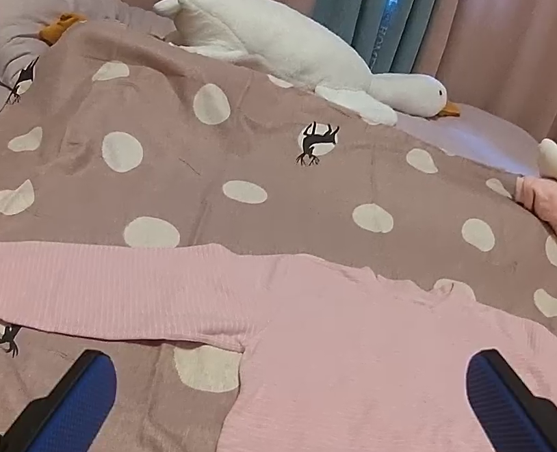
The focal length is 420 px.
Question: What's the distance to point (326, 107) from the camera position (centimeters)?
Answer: 77.0 centimeters.

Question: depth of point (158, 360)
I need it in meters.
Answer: 0.325 meters.

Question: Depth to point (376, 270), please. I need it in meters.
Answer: 0.530 meters.

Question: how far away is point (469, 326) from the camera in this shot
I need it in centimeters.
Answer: 45.8 centimeters.

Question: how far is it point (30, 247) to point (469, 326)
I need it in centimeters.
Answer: 50.9 centimeters.

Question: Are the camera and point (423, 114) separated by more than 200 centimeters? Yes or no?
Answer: No.

